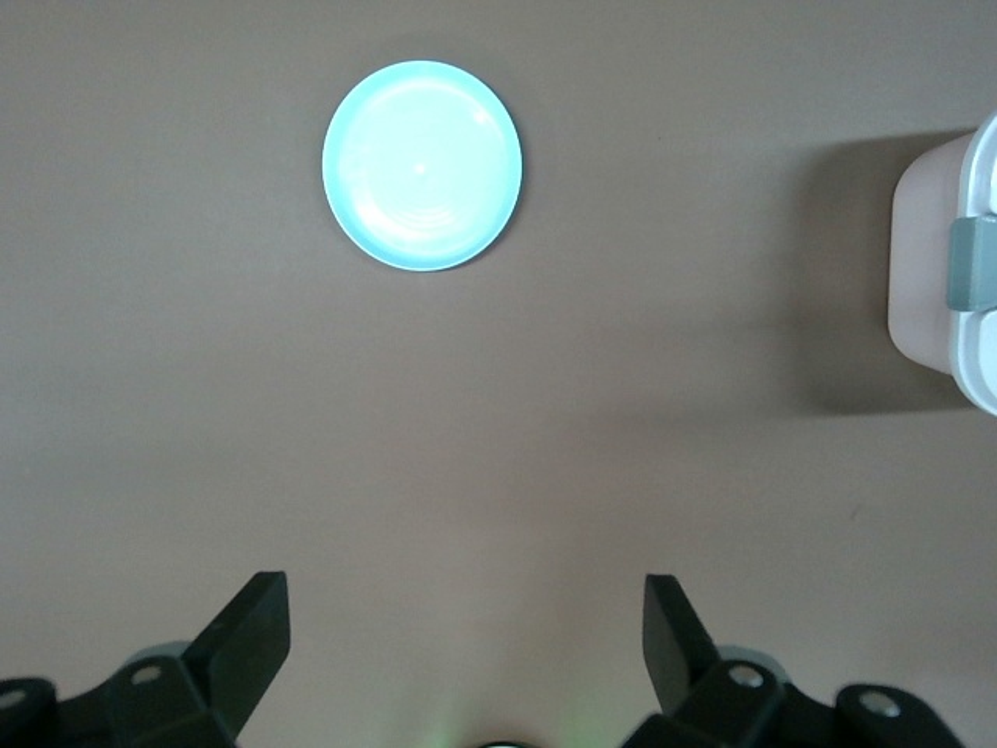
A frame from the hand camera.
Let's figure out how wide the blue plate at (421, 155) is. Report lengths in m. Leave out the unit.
0.19
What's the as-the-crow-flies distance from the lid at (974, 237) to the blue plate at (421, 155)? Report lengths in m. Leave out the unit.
0.44
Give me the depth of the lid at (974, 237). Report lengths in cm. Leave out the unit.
41
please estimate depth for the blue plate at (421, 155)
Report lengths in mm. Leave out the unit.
566
